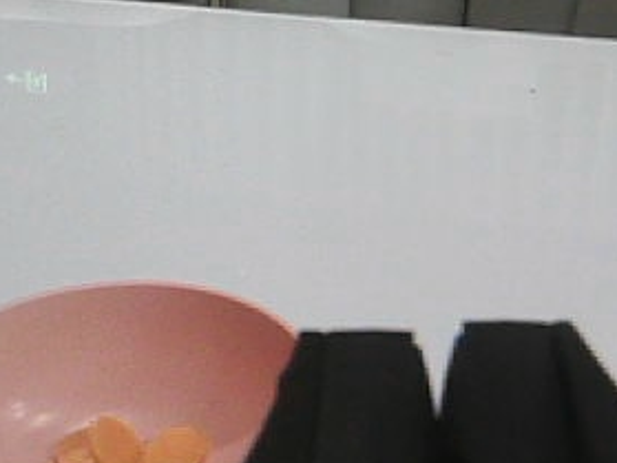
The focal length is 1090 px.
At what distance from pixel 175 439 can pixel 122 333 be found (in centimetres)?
4.3

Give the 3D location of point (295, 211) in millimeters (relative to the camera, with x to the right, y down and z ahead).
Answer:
(-7, -11, 583)

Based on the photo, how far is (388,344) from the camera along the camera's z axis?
0.11m

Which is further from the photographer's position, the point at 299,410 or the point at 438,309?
the point at 438,309

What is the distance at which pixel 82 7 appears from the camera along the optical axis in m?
0.89

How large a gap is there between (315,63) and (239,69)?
56mm

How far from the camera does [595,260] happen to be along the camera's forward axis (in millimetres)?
541

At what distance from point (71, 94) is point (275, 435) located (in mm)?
659

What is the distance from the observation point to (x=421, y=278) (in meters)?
0.53

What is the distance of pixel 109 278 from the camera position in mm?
524

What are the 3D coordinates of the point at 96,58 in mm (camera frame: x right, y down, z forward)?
(-151, -124, 787)

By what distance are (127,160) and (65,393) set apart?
0.823ft

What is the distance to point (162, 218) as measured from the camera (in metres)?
0.58

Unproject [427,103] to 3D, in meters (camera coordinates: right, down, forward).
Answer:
(0.080, -0.085, 0.721)

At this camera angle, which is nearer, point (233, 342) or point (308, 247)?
point (233, 342)

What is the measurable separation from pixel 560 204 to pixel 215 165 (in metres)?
0.20

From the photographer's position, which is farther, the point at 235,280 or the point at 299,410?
the point at 235,280

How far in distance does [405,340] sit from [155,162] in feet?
1.75

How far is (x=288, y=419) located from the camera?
9.6 centimetres

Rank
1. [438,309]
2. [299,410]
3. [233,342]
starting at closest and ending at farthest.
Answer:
1. [299,410]
2. [233,342]
3. [438,309]

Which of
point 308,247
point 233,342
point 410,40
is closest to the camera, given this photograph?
point 233,342

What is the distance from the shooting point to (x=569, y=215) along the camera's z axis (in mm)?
580

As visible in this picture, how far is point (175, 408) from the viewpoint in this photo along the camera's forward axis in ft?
1.34
